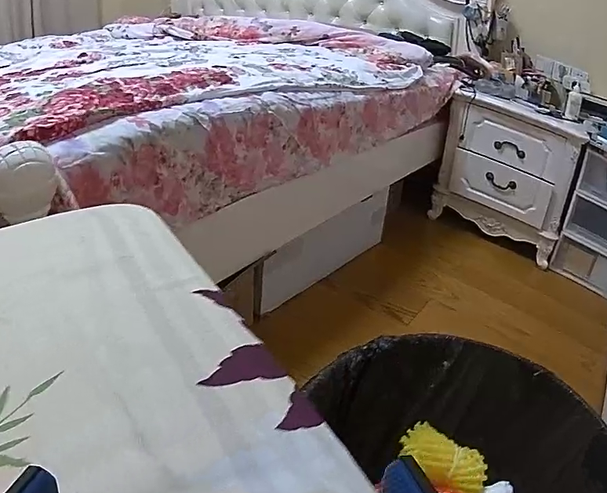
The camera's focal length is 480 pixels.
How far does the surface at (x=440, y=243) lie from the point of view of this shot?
roughly 1.80 metres

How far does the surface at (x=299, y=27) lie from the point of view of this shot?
roughly 1.76 metres

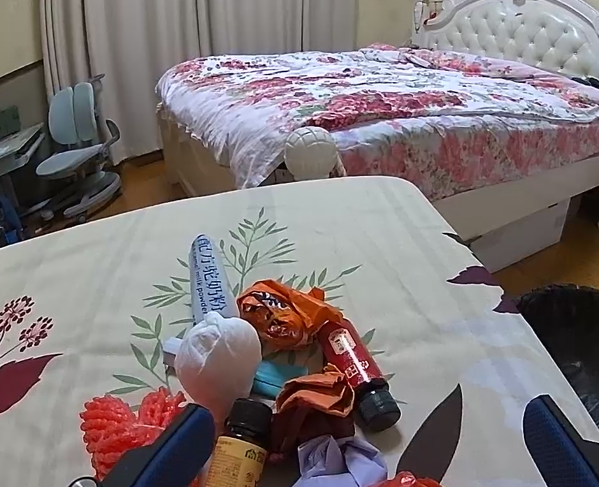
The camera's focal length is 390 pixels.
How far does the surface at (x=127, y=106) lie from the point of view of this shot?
roughly 2.56 metres

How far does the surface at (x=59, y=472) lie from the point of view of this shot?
roughly 0.17 metres

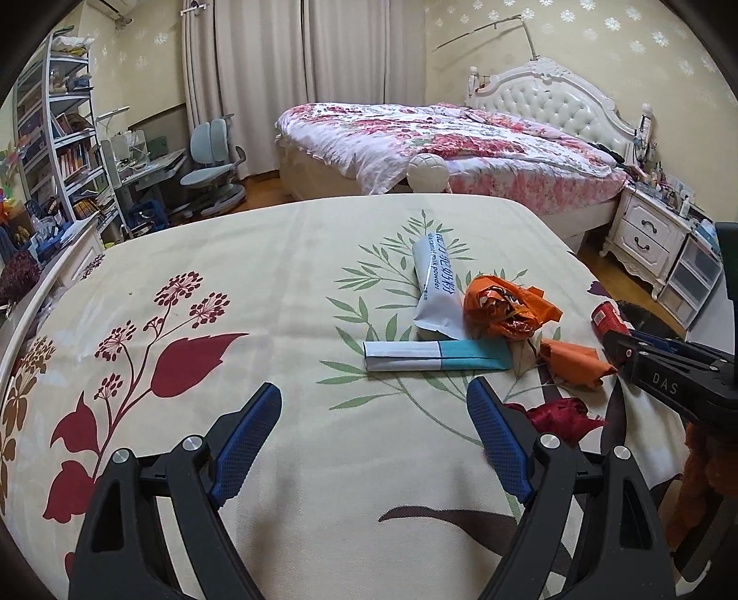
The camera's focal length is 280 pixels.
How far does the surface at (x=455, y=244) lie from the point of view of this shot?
roughly 0.27 metres

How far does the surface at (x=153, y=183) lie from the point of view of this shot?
roughly 1.37 metres

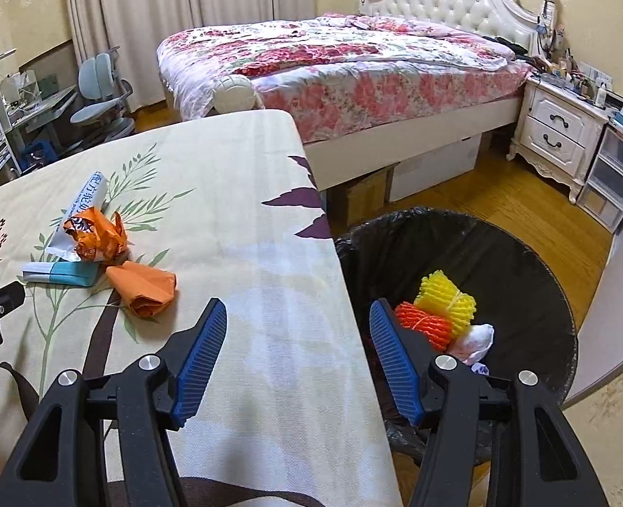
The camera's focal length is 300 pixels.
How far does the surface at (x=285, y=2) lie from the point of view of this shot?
roughly 2.24 metres

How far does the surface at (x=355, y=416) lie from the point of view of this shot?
roughly 0.13 metres

